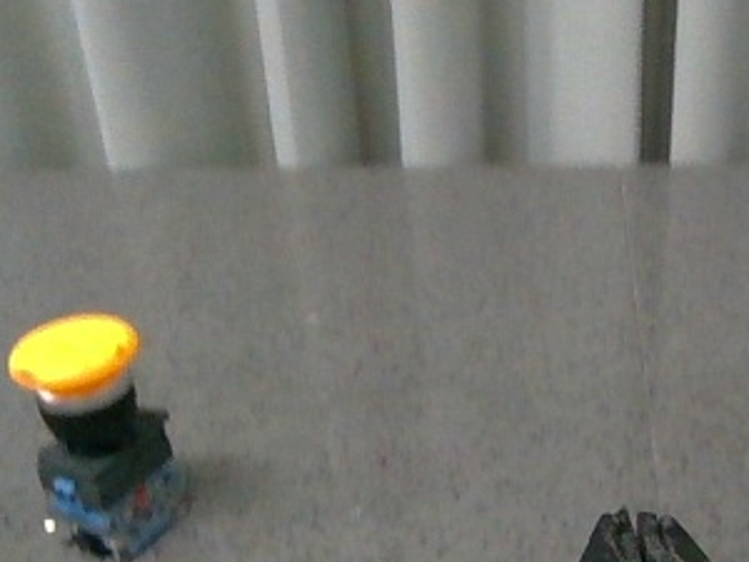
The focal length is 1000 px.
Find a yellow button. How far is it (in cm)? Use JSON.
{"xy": [78, 353], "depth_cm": 30.4}
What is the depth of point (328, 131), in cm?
66.4
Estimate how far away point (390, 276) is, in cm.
51.4
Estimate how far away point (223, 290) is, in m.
0.503
